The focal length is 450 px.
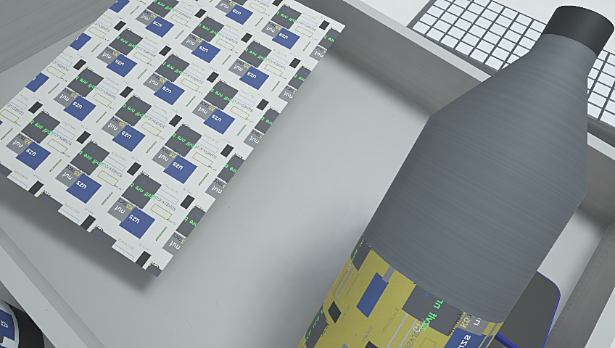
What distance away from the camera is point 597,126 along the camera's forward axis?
474 millimetres

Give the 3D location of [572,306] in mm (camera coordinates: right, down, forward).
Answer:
(215, 108, 363)

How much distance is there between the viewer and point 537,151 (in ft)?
0.66

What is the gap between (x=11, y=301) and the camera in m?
0.36

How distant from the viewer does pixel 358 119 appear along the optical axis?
0.47 m

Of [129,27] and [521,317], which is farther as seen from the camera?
[129,27]

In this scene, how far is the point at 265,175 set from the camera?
43.2 cm

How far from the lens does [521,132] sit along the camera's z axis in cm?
20.5

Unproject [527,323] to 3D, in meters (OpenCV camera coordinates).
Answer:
(0.156, 0.106, 0.317)

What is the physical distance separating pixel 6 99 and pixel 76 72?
4.37 inches

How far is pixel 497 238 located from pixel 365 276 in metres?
0.07

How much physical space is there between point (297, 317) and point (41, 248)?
0.744 ft

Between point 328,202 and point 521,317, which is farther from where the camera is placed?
point 328,202

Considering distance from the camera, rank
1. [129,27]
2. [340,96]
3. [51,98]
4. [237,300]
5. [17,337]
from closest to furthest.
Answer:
[17,337], [237,300], [51,98], [129,27], [340,96]

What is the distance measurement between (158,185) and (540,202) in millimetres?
287

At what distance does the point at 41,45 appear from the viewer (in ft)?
1.64

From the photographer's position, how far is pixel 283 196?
1.382ft
